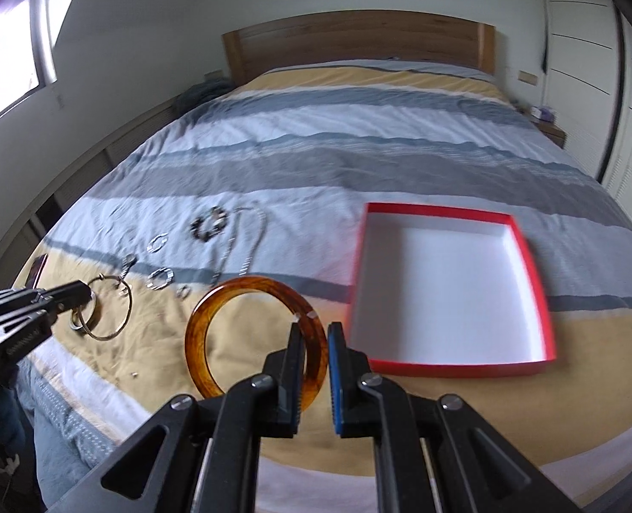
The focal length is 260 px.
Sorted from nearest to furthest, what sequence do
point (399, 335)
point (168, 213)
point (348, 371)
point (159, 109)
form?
point (348, 371)
point (399, 335)
point (168, 213)
point (159, 109)

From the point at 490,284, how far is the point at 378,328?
5.89 inches

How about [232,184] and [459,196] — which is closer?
[459,196]

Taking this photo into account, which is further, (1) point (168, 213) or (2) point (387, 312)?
(1) point (168, 213)

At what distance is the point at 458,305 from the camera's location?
25.0cm

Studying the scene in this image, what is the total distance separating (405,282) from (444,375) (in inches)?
4.63

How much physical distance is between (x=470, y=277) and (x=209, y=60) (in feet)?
7.24

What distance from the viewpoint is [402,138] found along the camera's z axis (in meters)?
0.56

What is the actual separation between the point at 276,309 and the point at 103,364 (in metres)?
0.25

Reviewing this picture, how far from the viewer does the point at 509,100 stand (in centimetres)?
125.1

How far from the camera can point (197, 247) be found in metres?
0.36

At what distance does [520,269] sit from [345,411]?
300 millimetres

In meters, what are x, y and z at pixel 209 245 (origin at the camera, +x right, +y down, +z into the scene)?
(-0.156, -0.017, 0.362)

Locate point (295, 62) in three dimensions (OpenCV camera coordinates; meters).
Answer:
(-0.137, -1.313, 1.411)

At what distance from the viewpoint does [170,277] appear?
0.33m

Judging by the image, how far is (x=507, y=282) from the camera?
254 mm

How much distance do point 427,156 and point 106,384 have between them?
0.66 metres

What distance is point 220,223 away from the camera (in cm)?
39.1

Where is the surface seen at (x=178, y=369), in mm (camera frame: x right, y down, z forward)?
(-145, 118, 230)

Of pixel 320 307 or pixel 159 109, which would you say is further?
pixel 159 109

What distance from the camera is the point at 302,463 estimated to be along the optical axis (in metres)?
0.17

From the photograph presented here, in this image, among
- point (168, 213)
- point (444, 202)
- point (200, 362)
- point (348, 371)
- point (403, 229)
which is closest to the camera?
point (348, 371)

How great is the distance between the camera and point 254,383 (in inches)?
2.80
